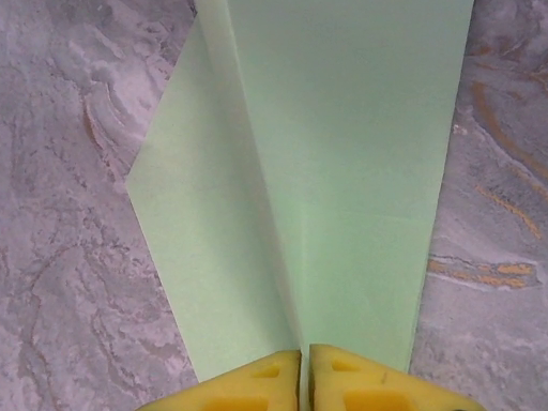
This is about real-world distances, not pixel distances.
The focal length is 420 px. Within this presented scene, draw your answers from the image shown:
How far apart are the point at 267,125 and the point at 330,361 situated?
2.85 inches

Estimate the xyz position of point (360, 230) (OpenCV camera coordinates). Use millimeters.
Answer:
(22, 6, 105)

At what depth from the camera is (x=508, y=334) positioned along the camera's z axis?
0.084 metres

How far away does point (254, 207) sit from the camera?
119 millimetres

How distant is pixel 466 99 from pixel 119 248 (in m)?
0.109

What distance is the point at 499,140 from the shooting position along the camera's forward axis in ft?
0.327

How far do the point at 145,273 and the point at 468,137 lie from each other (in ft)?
0.317

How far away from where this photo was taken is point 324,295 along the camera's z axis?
0.335ft

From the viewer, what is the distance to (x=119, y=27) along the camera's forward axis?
17.1cm

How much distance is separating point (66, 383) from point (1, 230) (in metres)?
0.065

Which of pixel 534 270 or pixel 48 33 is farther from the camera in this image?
pixel 48 33

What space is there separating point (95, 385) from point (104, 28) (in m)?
0.136

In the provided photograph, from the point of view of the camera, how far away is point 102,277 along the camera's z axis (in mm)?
129

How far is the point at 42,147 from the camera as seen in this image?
0.161 metres

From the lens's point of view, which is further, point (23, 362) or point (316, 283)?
point (23, 362)

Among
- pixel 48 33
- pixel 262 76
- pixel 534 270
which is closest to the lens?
pixel 534 270

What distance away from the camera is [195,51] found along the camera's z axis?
150 millimetres

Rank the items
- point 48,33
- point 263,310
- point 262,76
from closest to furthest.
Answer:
point 263,310 < point 262,76 < point 48,33

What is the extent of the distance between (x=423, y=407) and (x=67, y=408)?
0.099m

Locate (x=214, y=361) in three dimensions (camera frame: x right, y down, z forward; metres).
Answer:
(-0.015, 0.040, 0.107)

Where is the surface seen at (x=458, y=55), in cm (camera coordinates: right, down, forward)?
(5.1, -4.2, 11.2)

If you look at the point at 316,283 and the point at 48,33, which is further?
the point at 48,33

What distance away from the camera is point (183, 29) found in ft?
0.513
